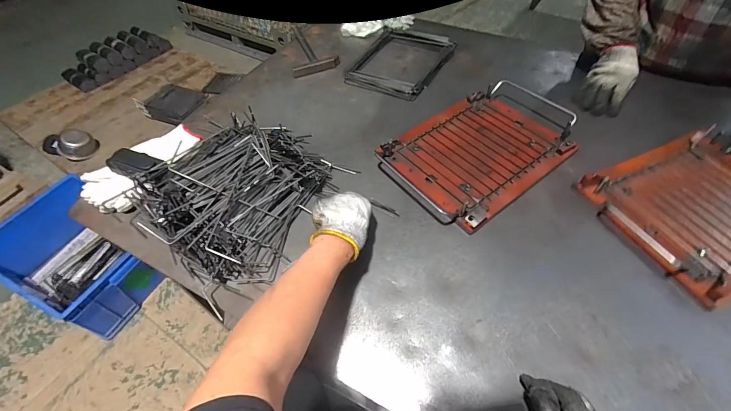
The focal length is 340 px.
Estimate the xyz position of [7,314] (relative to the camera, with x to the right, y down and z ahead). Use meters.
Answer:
(-1.291, 0.393, 1.215)

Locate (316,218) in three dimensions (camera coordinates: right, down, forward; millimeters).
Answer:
(-69, 18, 476)

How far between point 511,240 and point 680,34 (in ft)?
2.113

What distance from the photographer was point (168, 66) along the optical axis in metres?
1.974

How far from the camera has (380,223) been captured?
1.832 feet

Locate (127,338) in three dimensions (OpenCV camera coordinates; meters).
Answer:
(-0.824, 0.462, 1.165)

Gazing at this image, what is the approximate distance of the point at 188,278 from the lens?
1.720 ft

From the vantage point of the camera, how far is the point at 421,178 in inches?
23.84

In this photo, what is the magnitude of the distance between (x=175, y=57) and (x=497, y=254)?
221.5 cm

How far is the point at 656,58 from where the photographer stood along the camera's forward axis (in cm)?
78.0

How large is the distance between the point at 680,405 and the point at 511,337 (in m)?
0.190

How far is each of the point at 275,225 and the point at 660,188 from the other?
25.95 inches

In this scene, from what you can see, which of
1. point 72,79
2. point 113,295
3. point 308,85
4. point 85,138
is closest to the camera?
point 308,85

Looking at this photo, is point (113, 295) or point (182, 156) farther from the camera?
point (113, 295)

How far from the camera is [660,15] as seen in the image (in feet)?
2.395

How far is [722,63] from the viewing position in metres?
0.721

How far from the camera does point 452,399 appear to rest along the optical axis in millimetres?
410

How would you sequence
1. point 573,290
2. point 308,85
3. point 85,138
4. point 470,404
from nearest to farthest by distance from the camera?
point 470,404
point 573,290
point 308,85
point 85,138

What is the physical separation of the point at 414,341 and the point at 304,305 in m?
0.193

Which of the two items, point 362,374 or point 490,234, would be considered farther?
point 490,234

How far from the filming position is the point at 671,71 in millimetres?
766

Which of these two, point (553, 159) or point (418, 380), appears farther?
point (553, 159)

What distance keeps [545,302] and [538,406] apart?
0.150 metres
